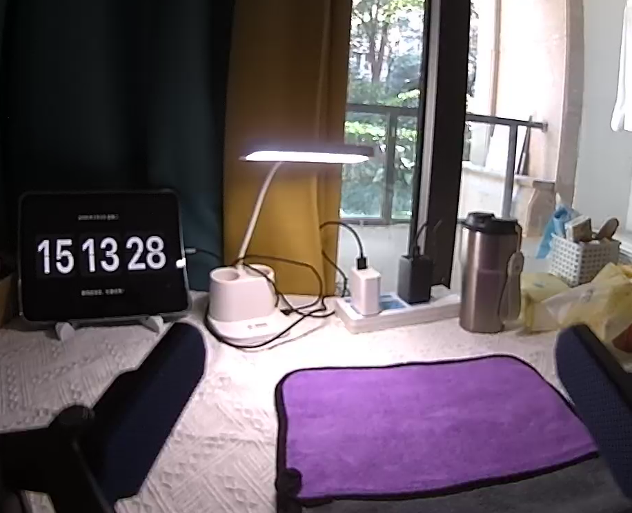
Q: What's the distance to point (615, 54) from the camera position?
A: Approximately 1783 mm
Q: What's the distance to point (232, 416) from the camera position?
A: Approximately 395 mm
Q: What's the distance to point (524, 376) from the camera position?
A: Approximately 442 mm
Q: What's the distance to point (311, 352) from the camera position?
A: Approximately 531 mm
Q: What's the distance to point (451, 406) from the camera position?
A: Approximately 404 mm
